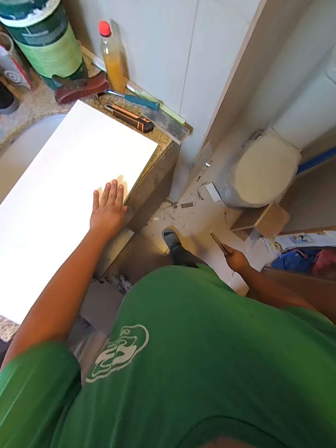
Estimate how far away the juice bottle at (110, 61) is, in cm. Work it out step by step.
Edges: (102, 20), (121, 93)
Actual size parallel to the image plane: about 24.1 cm
Size in the image = sqrt((121 - 102)^2 + (93 - 20)^2) = 75 px
Focal length: about 160 px
Depth = focal length * actual size / size in the image = 160 * 24.1 / 75 = 51.4 cm
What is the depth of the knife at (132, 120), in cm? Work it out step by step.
Edges: (107, 104), (152, 130)
Actual size parallel to the image plane: about 19.0 cm
Size in the image = sqrt((152 - 107)^2 + (130 - 104)^2) = 52 px
Depth = focal length * actual size / size in the image = 160 * 19.0 / 52 = 58.5 cm
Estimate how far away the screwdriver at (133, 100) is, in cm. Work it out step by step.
Edges: (106, 90), (159, 107)
Actual size parallel to the image plane: about 20.2 cm
Size in the image = sqrt((159 - 106)^2 + (107 - 90)^2) = 56 px
Depth = focal length * actual size / size in the image = 160 * 20.2 / 56 = 57.7 cm
